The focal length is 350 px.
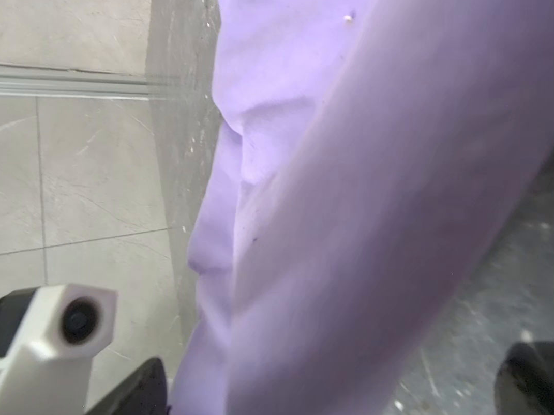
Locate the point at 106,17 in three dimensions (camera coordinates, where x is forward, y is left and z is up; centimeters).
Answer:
(58.7, 26.5, 28.7)

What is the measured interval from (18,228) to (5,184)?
7.2 cm

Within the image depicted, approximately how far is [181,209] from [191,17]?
23.0cm

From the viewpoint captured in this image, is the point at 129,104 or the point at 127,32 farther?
the point at 129,104

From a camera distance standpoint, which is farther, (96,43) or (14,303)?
(96,43)

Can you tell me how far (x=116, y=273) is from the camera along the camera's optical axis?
0.671 m

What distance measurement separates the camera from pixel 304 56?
0.137 metres

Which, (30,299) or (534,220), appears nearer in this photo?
(534,220)

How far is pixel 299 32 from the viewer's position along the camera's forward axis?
5.42 inches

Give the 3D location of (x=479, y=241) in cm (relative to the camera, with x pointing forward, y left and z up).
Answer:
(9.1, -5.7, -0.9)

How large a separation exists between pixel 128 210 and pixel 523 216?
0.705m

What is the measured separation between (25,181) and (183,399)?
2.053 ft

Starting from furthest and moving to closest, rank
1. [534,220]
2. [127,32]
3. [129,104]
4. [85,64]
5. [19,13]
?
[129,104] > [85,64] > [127,32] > [19,13] > [534,220]

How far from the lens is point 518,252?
0.081 m

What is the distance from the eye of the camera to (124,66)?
70.7cm

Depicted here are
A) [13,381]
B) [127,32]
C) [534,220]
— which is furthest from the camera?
[127,32]

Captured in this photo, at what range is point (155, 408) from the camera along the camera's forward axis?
9.1 centimetres

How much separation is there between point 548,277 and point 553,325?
1.1cm

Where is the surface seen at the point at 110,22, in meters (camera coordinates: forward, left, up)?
(0.600, 0.265, 0.286)

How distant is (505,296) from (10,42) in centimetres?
76.3

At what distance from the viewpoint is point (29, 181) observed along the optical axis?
2.184 feet

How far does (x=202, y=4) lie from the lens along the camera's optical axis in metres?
0.304

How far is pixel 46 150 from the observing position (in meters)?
0.685
